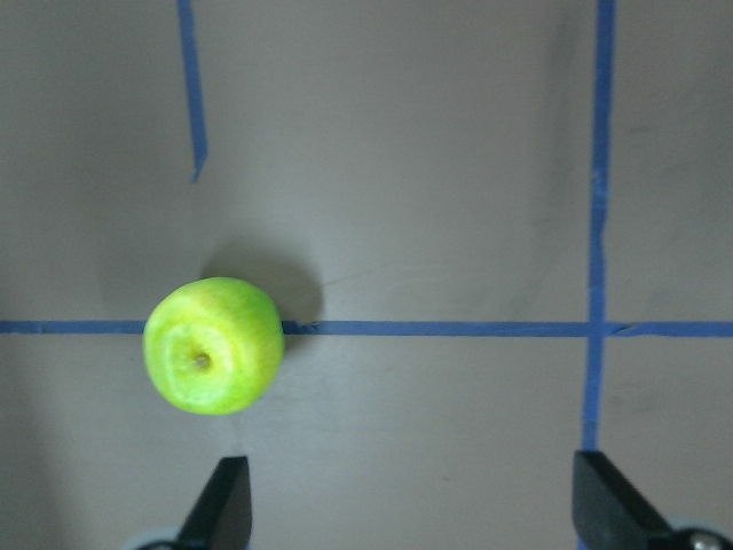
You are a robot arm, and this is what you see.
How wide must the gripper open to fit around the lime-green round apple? 80 mm.
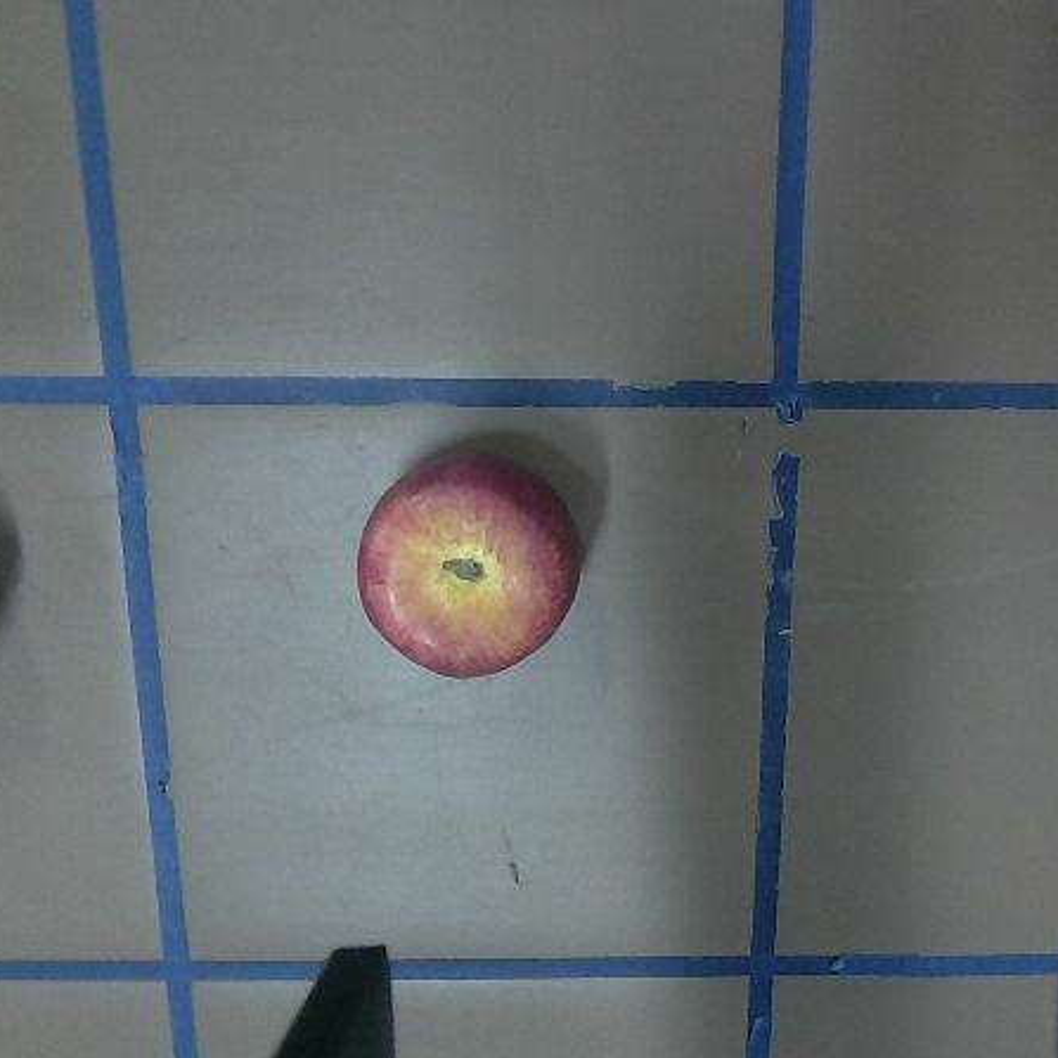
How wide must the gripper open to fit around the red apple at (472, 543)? 75 mm.
